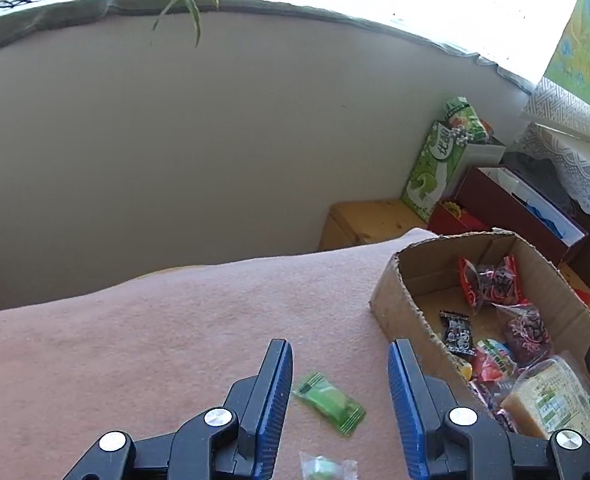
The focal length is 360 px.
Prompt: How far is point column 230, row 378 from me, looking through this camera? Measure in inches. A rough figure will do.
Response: 9 in

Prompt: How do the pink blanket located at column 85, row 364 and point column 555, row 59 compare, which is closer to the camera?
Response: the pink blanket located at column 85, row 364

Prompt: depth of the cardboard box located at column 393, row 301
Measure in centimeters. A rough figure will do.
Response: 25 cm

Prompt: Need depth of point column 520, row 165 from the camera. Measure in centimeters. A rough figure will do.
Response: 89 cm

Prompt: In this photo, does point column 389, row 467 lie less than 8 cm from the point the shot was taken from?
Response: no

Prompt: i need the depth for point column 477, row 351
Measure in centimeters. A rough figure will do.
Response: 25 cm

